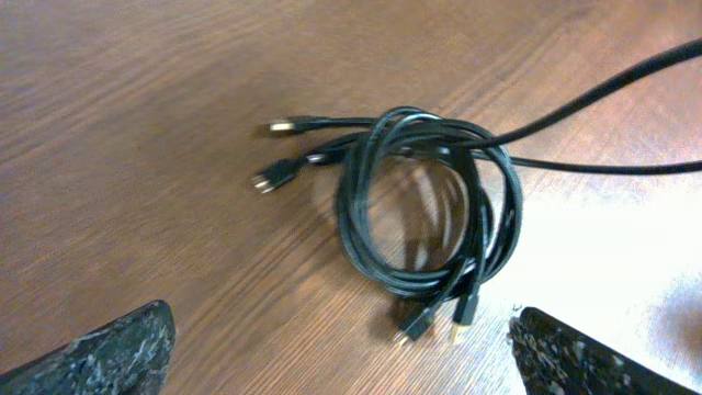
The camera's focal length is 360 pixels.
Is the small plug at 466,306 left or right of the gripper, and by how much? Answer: Right by 6.9 cm.
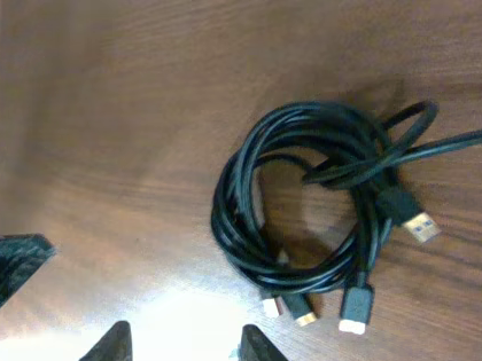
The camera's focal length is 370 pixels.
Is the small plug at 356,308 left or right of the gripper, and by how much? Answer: Right by 9.2 cm.
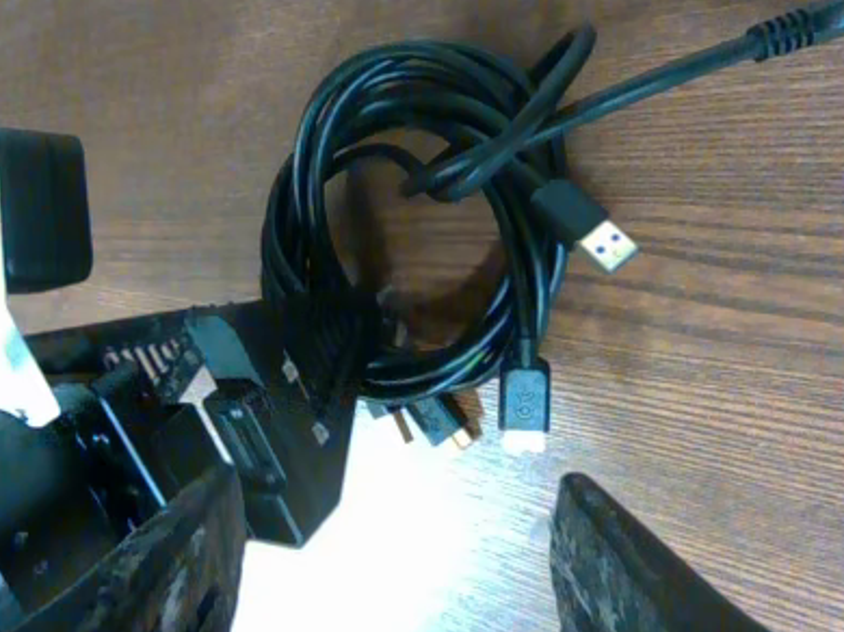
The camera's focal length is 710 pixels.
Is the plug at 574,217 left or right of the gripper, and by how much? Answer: Right by 4.8 cm.
